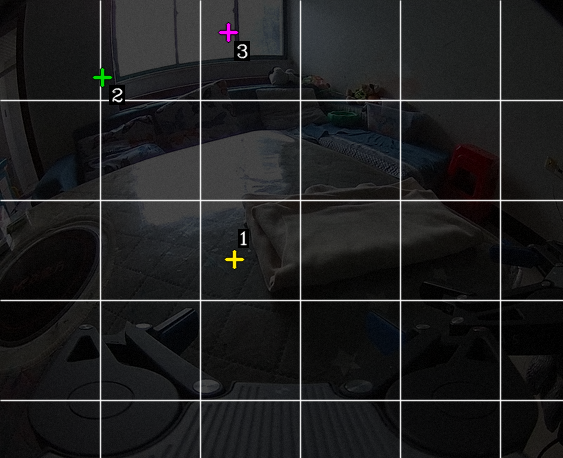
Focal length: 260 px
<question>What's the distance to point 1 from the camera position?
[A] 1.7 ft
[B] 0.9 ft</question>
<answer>[B]</answer>
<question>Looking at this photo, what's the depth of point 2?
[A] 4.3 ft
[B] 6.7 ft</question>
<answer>[A]</answer>
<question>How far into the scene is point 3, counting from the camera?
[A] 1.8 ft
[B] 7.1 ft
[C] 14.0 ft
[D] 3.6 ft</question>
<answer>[B]</answer>
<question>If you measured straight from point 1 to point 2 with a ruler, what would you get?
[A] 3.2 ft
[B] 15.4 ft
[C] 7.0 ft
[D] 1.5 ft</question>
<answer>[C]</answer>
